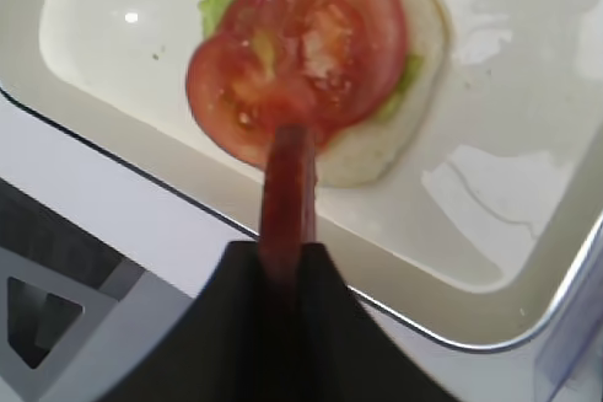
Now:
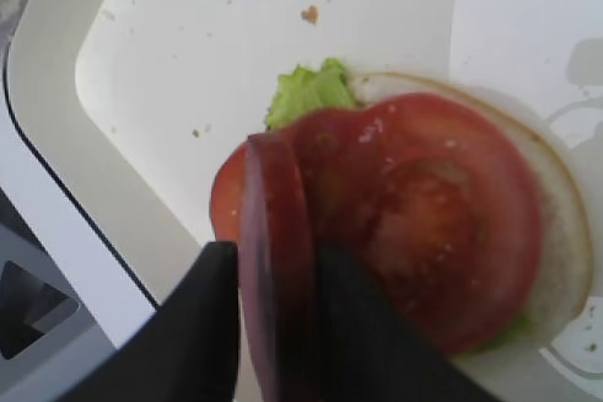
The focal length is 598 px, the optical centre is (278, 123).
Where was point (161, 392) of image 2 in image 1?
on the gripper
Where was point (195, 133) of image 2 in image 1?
[155, 56]
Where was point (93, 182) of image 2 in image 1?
[83, 119]
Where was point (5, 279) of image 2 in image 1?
[11, 294]
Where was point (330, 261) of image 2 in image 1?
on the gripper
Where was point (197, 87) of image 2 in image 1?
[144, 20]
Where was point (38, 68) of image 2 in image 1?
[10, 49]
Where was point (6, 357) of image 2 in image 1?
[32, 366]
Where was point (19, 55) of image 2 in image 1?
out of view
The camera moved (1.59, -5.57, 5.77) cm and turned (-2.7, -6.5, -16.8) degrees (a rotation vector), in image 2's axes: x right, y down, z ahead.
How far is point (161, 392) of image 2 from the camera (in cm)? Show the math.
In image 1: it moves with the camera, so can't triangulate
Estimated depth ≈ 7.0 cm
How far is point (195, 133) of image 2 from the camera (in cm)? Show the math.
In image 1: (155, 56)
Lens distortion: small
With the camera's turn undone = (155, 56) rotated by (2.7, 6.5, 16.8) degrees = (251, 6)
Shift in y = 6 − 133 = -127 px
Pixels from centre = 6 − 123 = -117 px
Depth = (focal length × move down − pixels from centre × move ahead) ÷ shift = (598 × (-5.57) − (-117) × 5.77) ÷ (-127) = (-3330.86 − (-675.09)) ÷ (-127) = -2655.77 ÷ (-127) = 20.9 cm
